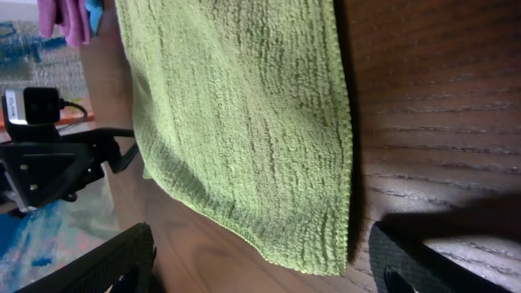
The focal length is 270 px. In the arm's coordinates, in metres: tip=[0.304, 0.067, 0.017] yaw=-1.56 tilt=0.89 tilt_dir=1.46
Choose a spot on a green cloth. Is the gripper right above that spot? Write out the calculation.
Green cloth: pixel (242, 126)
Spot straight below the gripper: (303, 217)
Offset right in the picture ≈ -0.055 m
Offset up in the picture ≈ 0.027 m
Picture right, in the arm's axes = (cos(yaw), sin(yaw)) = (cos(-1.56), sin(-1.56)) = (0.011, -1.000)
Picture up, in the arm's axes = (-sin(yaw), cos(yaw)) = (1.000, 0.011)
Move = offset right · picture right + offset up · picture up = -0.055 · (0.011, -1.000) + 0.027 · (1.000, 0.011) = (0.026, 0.055) m
Goal = tip + move = (0.304, 0.067) + (0.026, 0.055) = (0.330, 0.122) m
Length of the move = √(0.026² + 0.055²) = 0.061 m
Lined up (within 0.02 m)? 0.061 ≥ 0.02, so no
